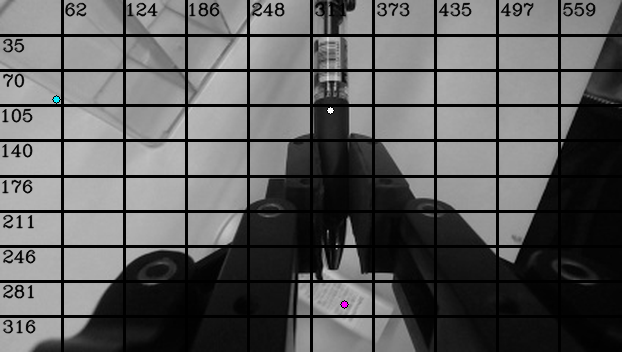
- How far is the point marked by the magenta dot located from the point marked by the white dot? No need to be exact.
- around 4 inches
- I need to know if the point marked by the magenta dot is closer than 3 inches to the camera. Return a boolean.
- false
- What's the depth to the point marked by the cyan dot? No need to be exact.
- around 8 inches
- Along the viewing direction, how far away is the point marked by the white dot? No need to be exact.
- around 4 inches
